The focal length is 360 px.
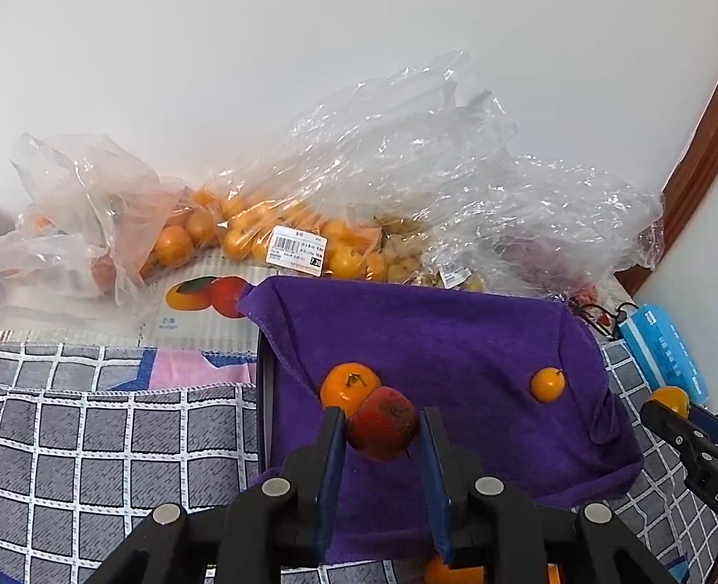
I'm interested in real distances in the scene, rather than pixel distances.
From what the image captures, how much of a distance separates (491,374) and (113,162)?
0.355 metres

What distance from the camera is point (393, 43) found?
304 millimetres

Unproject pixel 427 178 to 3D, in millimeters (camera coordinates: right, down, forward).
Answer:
(67, -115, 348)

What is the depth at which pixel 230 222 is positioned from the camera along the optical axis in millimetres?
338

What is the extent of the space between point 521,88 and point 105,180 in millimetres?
424

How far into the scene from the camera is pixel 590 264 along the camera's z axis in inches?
13.44

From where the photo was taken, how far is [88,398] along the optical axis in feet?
0.672

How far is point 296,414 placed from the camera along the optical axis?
0.782 ft

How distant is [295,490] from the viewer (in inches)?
2.83

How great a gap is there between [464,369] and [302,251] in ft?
0.599

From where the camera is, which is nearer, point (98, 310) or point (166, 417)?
point (166, 417)

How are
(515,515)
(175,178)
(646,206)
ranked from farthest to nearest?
(175,178) → (646,206) → (515,515)

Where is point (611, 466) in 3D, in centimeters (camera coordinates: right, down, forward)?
(23.2, 15.5, 24.6)

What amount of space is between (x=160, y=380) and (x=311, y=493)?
214 millimetres

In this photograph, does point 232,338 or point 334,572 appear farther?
point 232,338

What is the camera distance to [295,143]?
297mm

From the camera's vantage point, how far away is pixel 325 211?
0.342 m
